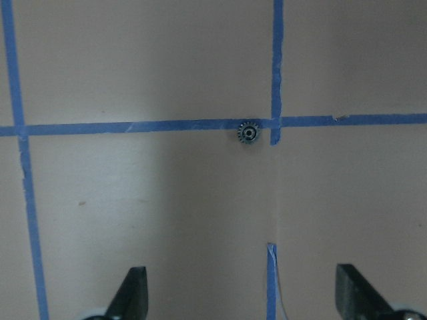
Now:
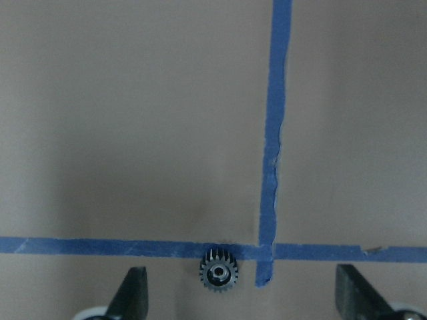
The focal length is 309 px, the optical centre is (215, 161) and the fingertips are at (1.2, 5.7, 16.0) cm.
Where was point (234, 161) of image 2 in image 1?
[254, 66]
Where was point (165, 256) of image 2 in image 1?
[216, 128]
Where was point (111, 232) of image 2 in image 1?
[183, 115]
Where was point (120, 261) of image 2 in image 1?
[189, 133]
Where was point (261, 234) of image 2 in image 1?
[273, 111]
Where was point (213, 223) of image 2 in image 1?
[244, 105]
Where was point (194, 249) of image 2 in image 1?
[233, 123]
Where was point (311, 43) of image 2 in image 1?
out of view
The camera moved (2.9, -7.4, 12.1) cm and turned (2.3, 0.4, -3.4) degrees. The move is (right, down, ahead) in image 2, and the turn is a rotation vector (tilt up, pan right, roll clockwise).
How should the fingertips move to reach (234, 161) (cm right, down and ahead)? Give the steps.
In image 1: (254, 66)
Lens distortion: small
With the camera's turn undone = (254, 66) rotated by (-2.3, -0.4, 3.4) degrees = (257, 82)
Parallax in y = 82 - 161 = -79 px
Pixels from centre = 82 - 161 = -79 px
Depth = (focal length * move down - pixels from centre * move ahead) / parallax = (309 * (-7.4) - (-79) * 12.1) / (-79) = (-2286.6 - (-955.9)) / (-79) = -1330.7 / (-79) = 16.8 cm
Right of the camera = (x - centre x) * depth / focal length = (234 - 215) * 16.8 / 309 = 1.0 cm
Down from the camera = (y - centre y) * depth / focal length = (161 - 161) * 16.8 / 309 = 0.0 cm
Offset = (right, down, depth) - fingertips = (1.0, 0.0, 16.8) - (1.2, 5.7, 16.0) = (-0.2, -5.7, 0.8) cm
Is that point where the fingertips would close? no
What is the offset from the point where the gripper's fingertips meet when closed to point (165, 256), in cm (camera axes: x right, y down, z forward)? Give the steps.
In image 1: (216, 128)
Lens distortion: small
With the camera's turn undone = (216, 128) rotated by (-2.3, -0.4, 3.4) degrees = (215, 141)
Parallax in y = 141 - 256 = -115 px
Pixels from centre = 141 - 161 = -20 px
Depth = (focal length * move down - pixels from centre * move ahead) / parallax = (309 * (-7.4) - (-20) * 12.1) / (-115) = (-2286.6 - (-242)) / (-115) = -2044.6 / (-115) = 17.8 cm
Right of the camera = (x - centre x) * depth / focal length = (165 - 215) * 17.8 / 309 = -2.9 cm
Down from the camera = (y - centre y) * depth / focal length = (256 - 161) * 17.8 / 309 = 5.5 cm
Offset = (right, down, depth) - fingertips = (-2.9, 5.5, 17.8) - (1.2, 5.7, 16.0) = (-4.1, -0.2, 1.8) cm
Is that point where the fingertips would close? no
